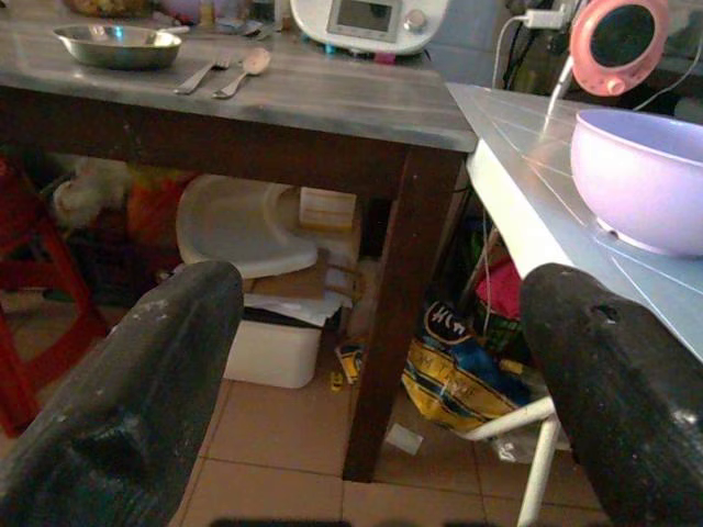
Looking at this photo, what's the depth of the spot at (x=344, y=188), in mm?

516 mm.

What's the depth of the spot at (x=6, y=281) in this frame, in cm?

96.0 cm.

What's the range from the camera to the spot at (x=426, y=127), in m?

0.461 m.

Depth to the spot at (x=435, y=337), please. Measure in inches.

35.9 in.

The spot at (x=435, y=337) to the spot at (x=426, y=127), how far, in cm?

54.6 cm.

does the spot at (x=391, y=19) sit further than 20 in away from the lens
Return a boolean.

True

